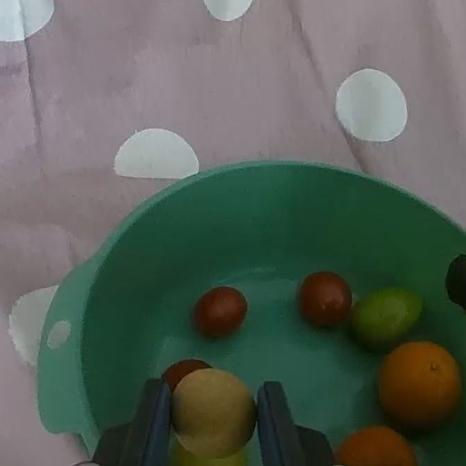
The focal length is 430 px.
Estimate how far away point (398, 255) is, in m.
0.225
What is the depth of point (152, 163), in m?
0.321
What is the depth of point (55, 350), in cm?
13.6
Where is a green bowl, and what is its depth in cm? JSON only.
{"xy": [257, 226], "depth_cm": 22.6}
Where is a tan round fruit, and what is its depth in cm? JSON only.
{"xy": [210, 402], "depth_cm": 11.5}
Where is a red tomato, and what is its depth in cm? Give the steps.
Location: (322, 294)
Opposite edges: (325, 271), (325, 327)
Apparent size = 327 - 271 = 56 px
Physical size ≈ 3.1 cm
Depth = focal length × physical size / apparent size = 430 × 3.1 / 56 = 23.8 cm
